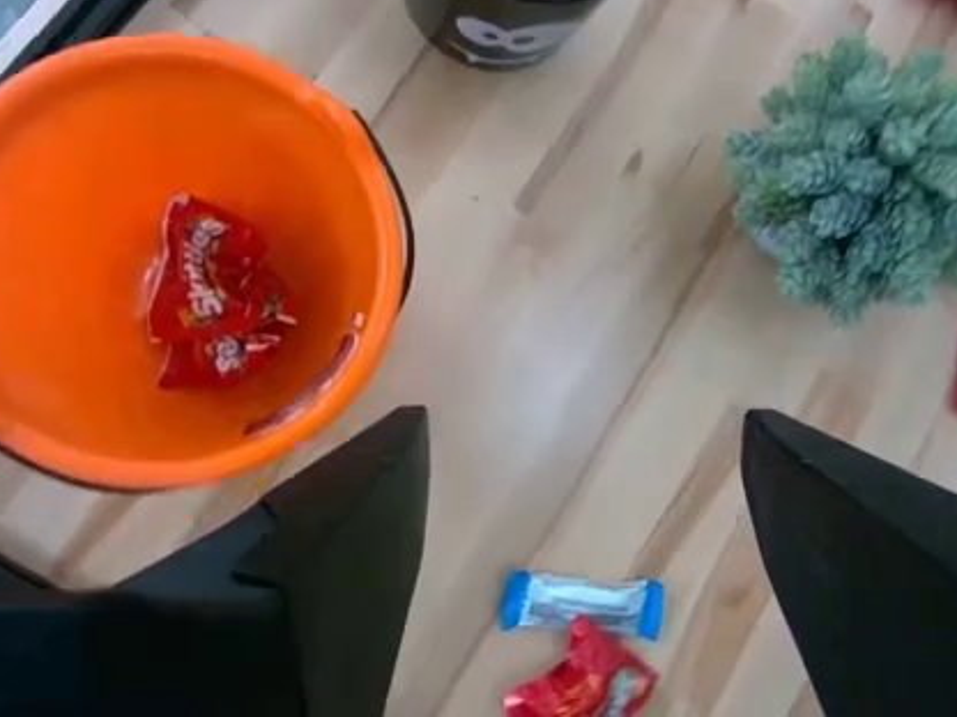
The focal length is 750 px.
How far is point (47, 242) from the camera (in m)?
0.303
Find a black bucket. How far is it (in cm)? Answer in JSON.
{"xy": [498, 26], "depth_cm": 37.3}
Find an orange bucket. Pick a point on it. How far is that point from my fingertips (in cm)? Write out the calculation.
Where the fingertips would meet: at (591, 440), depth: about 11.0 cm
Orange bucket: at (143, 118), depth: about 30.5 cm
Ahead = object depth - fingertip depth = 30.5 - 11.0 = 19.5 cm
Right of the fingertips: about -16.6 cm
Down from the fingertips: about -9.8 cm
Total distance = sqrt(ahead^2 + right^2 + down^2) = sqrt(19.5^2 + (-16.6)^2 + (-9.8)^2) = 27.4 cm
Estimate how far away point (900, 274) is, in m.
0.355
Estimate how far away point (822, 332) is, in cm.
47.3
